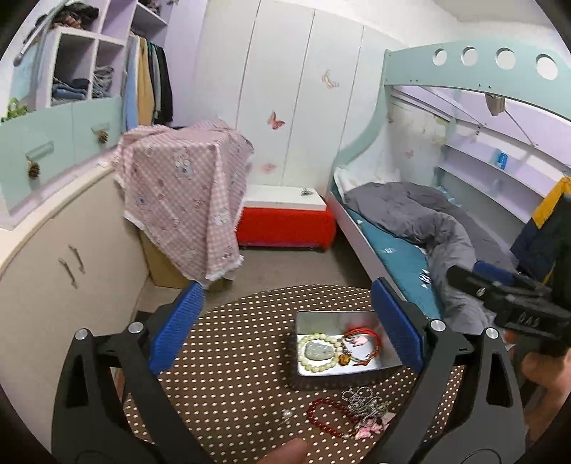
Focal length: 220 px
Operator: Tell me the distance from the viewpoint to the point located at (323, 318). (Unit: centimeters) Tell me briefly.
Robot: About 27.7 cm.
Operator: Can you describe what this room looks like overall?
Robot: It looks like a small bedroom with pale cabinets, open shelves with clothes, and a bed with rumpled grey bedding on the right. In front is a dark table with light dots, holding an open box of jewellery with more pieces lying around it. Black gripper parts show at the edges of the view.
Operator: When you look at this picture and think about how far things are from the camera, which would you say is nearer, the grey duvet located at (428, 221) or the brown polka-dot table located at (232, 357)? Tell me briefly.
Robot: The brown polka-dot table.
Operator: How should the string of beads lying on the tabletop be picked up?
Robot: Gently, so the string doesn't snap or tangle.
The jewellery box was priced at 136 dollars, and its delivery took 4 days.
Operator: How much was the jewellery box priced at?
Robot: 136 dollars
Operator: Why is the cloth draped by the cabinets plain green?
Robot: It isn't; it's pinkish with a pattern.
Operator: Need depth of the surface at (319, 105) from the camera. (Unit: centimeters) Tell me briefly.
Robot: Its depth is about 141.7 cm.
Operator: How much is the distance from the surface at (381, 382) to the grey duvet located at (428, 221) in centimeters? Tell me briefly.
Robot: That's roughly 103.4 cm.
